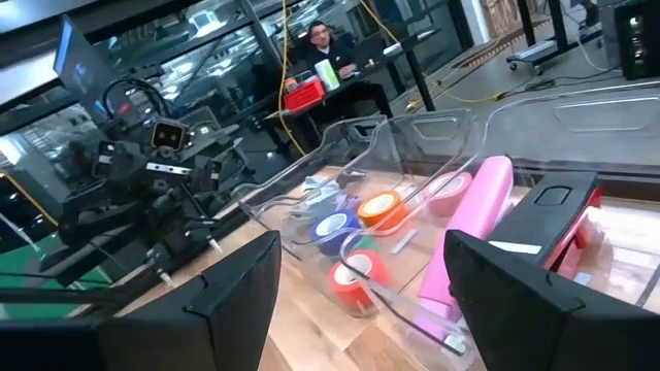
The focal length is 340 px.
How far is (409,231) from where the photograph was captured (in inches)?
16.72

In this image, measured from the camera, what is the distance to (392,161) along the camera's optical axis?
59.8cm

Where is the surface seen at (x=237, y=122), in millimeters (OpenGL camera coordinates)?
(-939, 623, -3263)

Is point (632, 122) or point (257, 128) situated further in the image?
point (257, 128)

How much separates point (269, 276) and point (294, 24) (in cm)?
339.9

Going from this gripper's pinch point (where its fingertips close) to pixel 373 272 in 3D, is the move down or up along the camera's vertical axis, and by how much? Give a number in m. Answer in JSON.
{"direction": "down", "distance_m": 0.071}

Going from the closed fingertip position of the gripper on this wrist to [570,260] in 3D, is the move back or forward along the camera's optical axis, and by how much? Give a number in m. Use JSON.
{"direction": "forward", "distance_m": 0.162}

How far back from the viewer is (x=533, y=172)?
374 millimetres

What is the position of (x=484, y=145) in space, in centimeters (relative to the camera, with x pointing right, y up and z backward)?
(18.5, 5.0, -41.5)

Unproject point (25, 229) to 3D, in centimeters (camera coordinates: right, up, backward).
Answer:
(-236.2, -33.0, -254.2)

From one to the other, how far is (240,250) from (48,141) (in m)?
3.420

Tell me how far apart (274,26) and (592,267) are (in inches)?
132.92

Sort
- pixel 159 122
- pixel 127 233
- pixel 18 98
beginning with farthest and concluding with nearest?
1. pixel 18 98
2. pixel 127 233
3. pixel 159 122

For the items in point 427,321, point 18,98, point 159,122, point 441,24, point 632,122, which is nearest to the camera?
point 427,321

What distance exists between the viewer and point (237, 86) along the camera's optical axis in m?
3.209

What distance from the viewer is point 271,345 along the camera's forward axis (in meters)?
0.359

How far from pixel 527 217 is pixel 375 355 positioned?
6.72 inches

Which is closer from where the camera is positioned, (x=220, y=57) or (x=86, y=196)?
(x=86, y=196)

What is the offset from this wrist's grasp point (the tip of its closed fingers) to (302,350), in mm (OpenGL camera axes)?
(-42, -145, -224)

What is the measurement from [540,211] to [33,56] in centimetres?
345.1

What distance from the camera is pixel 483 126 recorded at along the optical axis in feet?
1.277

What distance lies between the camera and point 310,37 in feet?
8.078

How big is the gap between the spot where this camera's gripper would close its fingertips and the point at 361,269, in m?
0.273

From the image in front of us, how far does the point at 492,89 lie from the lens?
93.01 inches

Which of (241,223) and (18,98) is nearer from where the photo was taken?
(241,223)

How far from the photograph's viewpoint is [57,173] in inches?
105.50

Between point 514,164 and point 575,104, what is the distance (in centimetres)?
10.8
